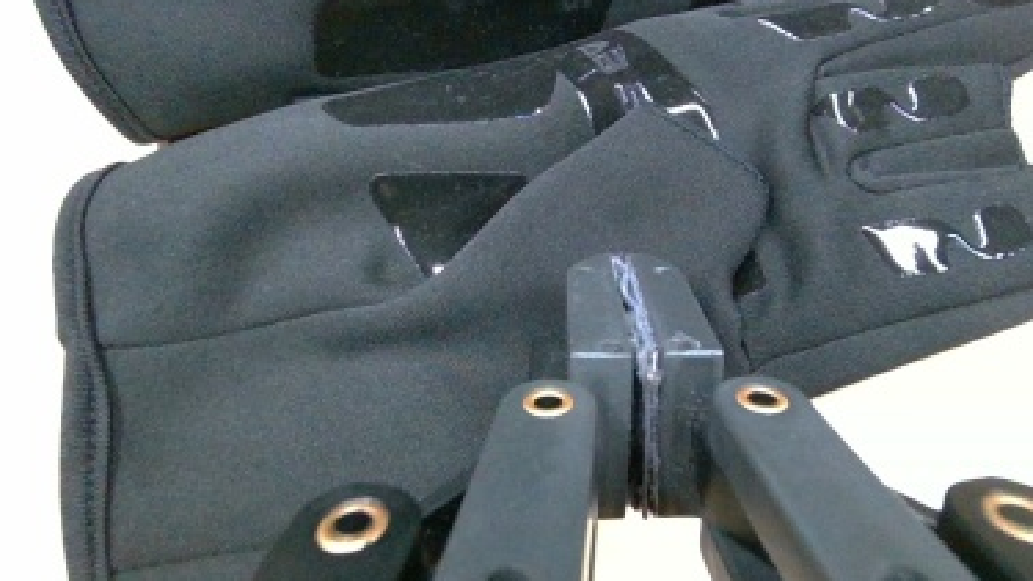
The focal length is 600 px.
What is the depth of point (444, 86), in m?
0.110
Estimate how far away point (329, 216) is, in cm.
10.2
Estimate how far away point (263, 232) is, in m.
0.100
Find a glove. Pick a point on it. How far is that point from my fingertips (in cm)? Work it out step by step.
Where the fingertips would meet: pixel (616, 296), depth ≈ 11.2 cm
Glove: pixel (312, 265), depth ≈ 9.9 cm
Ahead = object depth - fingertip depth = 9.9 - 11.2 = -1.3 cm
Right of the fingertips ≈ -5.1 cm
Down from the fingertips ≈ -0.6 cm
Total distance = sqrt(ahead^2 + right^2 + down^2) = sqrt((-1.3)^2 + (-5.1)^2 + (-0.6)^2) = 5.3 cm
